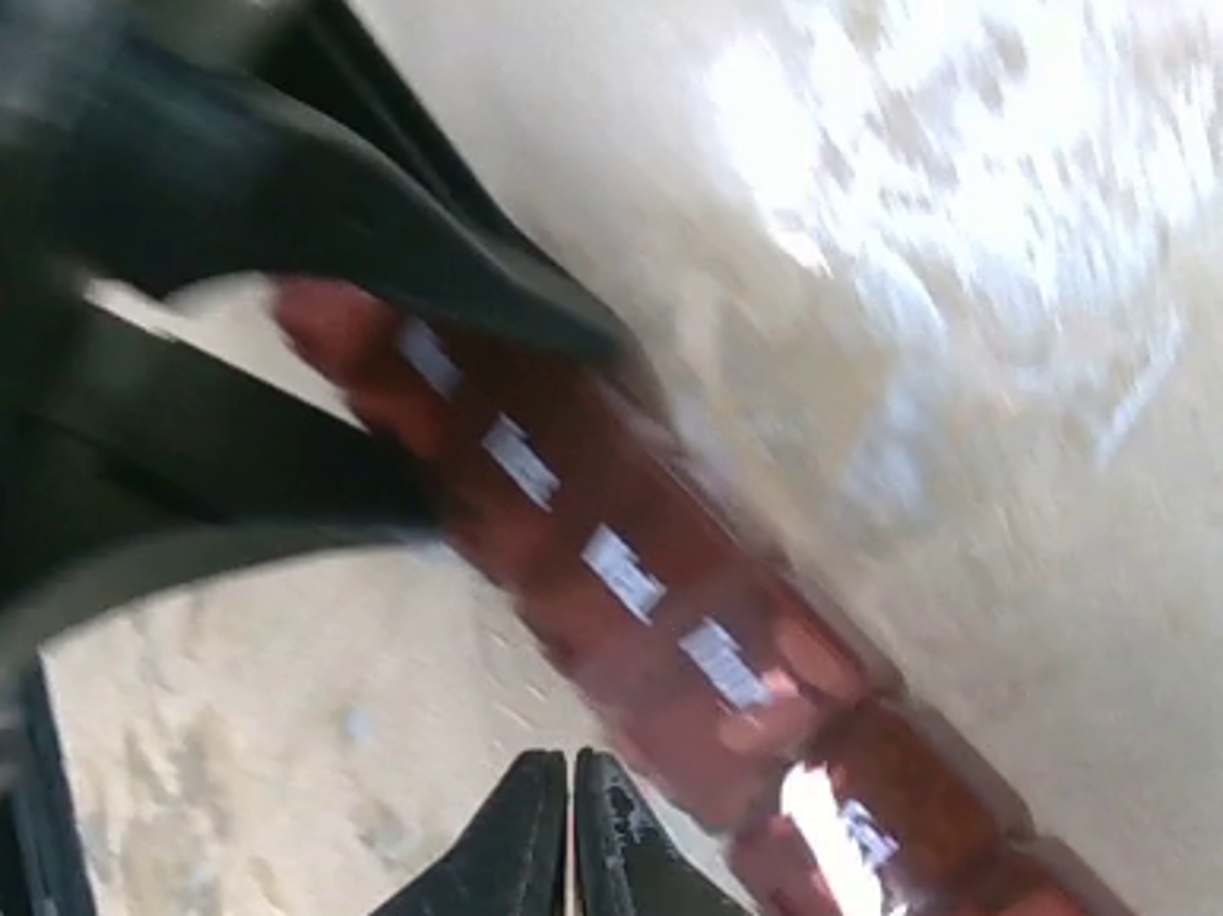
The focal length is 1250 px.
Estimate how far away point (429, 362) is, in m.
0.229
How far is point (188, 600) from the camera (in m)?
0.306
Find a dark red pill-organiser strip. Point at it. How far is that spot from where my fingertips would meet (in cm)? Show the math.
Where the fingertips would meet: pixel (564, 778), depth: about 14.9 cm
Dark red pill-organiser strip: pixel (885, 847), depth: about 18.5 cm
Ahead = object depth - fingertip depth = 18.5 - 14.9 = 3.6 cm
Right of the fingertips: about 4.7 cm
Down from the fingertips: about 1.5 cm
Distance = sqrt(ahead^2 + right^2 + down^2) = sqrt(3.6^2 + 4.7^2 + 1.5^2) = 6.1 cm
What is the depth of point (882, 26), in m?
0.204
